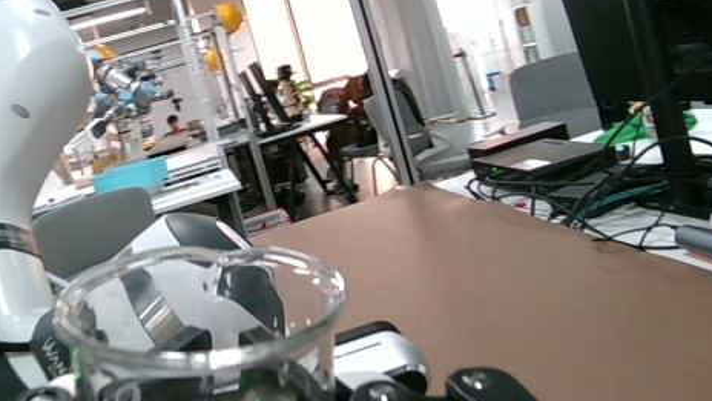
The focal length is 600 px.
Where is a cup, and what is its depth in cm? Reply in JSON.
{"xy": [220, 355], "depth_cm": 10.3}
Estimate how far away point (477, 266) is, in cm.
85.5
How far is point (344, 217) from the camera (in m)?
1.336
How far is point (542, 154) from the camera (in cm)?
121.6
